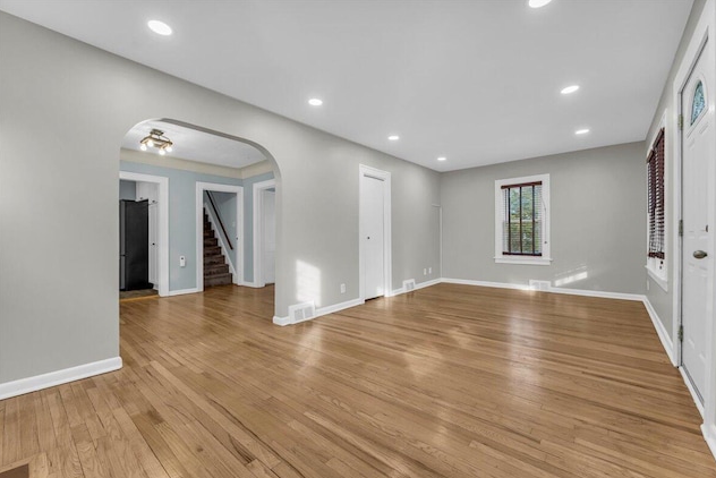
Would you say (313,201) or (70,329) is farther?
(313,201)

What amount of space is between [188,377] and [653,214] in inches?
214

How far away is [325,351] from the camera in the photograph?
2868 millimetres

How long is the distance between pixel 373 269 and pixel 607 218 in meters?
4.14

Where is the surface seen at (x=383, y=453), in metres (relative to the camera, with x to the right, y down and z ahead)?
(0.13, 1.07, 1.50)

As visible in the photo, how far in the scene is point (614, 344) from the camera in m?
2.98

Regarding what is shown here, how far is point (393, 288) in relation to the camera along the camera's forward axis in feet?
18.5

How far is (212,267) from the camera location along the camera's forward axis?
706 centimetres

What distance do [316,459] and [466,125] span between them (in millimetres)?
4114

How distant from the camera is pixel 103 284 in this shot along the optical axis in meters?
2.45

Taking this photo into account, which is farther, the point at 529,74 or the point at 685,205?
the point at 529,74

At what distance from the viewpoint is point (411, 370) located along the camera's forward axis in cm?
245

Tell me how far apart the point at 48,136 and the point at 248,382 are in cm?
232

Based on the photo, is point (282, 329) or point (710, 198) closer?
point (710, 198)

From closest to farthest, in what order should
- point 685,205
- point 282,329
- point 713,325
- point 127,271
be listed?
point 713,325 → point 685,205 → point 282,329 → point 127,271

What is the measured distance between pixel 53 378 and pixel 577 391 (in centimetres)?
375

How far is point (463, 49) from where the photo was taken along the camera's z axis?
2.43 metres

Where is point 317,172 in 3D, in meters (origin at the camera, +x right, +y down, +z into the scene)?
(-0.56, -0.93, 4.22)

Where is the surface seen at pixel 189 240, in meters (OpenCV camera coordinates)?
(-3.34, 0.04, 6.00)

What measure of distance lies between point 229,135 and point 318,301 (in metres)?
2.36

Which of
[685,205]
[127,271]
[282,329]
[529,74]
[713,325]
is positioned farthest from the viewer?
[127,271]

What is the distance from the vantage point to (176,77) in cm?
283

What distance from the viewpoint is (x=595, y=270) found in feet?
17.4
